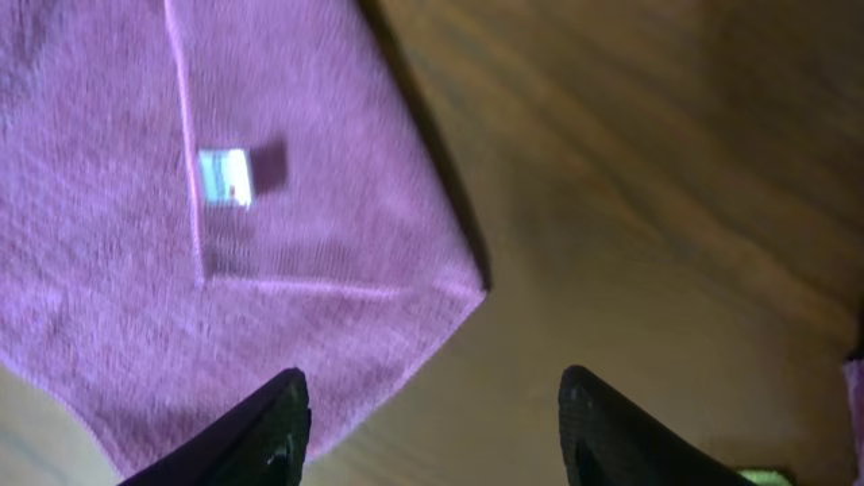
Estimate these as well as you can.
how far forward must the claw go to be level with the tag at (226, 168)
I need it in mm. 114mm
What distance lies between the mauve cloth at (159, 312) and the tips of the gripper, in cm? 16.6cm
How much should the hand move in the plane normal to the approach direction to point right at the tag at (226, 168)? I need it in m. left 0.089m, up 0.021m
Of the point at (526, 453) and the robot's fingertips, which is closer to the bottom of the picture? the point at (526, 453)
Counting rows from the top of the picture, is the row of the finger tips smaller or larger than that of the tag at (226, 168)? larger
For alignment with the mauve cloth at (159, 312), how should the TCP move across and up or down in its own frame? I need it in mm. left 126mm, down 44mm
